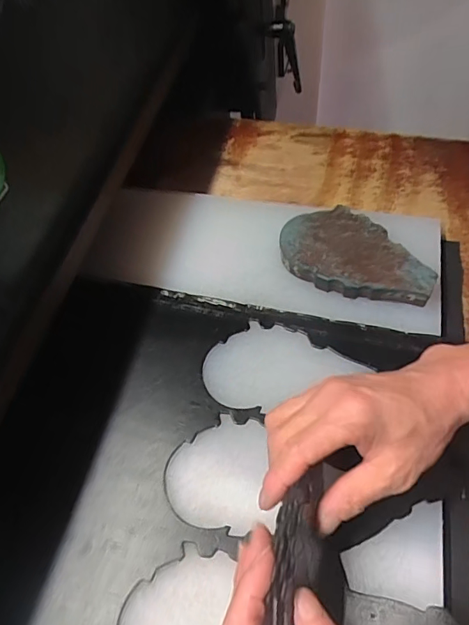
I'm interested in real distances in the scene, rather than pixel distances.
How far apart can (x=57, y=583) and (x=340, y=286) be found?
0.33m

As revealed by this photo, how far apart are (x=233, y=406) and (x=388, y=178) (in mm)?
358

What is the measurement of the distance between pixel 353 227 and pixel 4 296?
1.219 feet

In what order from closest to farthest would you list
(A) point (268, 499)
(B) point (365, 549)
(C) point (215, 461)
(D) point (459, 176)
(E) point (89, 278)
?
(A) point (268, 499), (B) point (365, 549), (C) point (215, 461), (E) point (89, 278), (D) point (459, 176)

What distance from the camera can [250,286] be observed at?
1.568ft

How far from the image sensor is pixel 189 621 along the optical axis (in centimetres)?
31.9

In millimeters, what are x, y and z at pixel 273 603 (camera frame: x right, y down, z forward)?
(20, 149, 243)

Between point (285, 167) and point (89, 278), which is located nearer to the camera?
point (89, 278)

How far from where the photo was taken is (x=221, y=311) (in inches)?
18.14

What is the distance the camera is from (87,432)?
40.1 cm

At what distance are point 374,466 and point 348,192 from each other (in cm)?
37.2

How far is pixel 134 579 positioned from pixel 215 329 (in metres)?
0.21

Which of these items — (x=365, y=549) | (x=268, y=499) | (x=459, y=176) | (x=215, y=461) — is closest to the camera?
(x=268, y=499)

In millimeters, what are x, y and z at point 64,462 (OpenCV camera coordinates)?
(-138, 122, 385)

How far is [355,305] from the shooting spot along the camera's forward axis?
453 mm

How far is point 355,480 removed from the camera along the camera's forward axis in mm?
304

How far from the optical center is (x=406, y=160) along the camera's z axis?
0.60 m

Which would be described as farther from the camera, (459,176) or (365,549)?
(459,176)

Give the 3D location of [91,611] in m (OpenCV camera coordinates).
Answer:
(-0.097, 0.202, 0.321)

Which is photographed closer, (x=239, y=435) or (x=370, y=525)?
(x=370, y=525)

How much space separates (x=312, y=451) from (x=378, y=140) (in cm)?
47.0

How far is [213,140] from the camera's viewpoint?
0.65m

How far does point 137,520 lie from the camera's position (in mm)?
353
